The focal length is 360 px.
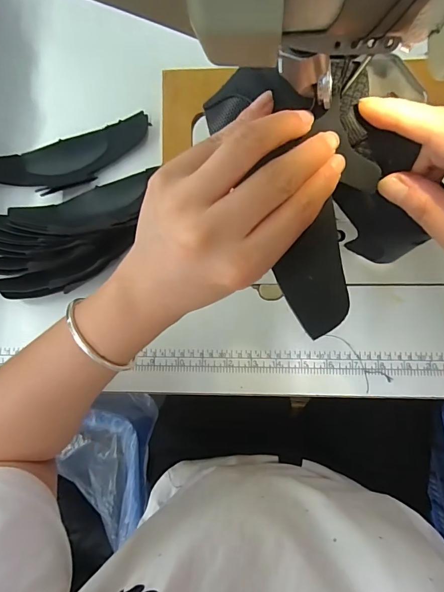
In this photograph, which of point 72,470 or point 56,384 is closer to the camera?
point 56,384

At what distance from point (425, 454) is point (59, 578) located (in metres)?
0.507

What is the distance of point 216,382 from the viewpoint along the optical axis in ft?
1.205

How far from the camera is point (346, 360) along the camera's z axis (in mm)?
359

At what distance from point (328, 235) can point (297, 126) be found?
0.057 meters

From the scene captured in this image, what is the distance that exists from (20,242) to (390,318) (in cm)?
37.5

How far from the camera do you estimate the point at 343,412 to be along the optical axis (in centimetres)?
53.7

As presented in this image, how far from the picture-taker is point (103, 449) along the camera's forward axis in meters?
0.539

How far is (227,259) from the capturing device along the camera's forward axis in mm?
168

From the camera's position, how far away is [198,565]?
22.3cm

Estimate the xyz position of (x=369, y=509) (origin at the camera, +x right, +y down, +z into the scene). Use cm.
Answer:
(12.5, 18.0, 29.4)

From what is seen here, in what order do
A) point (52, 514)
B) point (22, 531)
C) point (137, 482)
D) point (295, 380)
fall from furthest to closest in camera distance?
point (137, 482)
point (295, 380)
point (52, 514)
point (22, 531)

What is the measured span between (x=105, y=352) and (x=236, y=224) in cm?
13.2

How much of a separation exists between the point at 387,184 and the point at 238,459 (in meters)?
0.380

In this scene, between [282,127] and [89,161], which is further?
[89,161]

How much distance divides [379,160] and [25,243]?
0.321m

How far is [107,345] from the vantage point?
9.42 inches

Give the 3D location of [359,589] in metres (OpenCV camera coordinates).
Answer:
(0.087, 0.187, 0.219)

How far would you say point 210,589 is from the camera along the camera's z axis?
0.698 ft

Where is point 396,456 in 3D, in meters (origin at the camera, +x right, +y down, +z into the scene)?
(0.251, 0.231, 0.501)

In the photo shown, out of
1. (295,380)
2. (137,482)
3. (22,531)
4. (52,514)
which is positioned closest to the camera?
(22,531)

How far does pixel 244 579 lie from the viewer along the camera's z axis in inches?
8.77

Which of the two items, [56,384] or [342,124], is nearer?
[342,124]
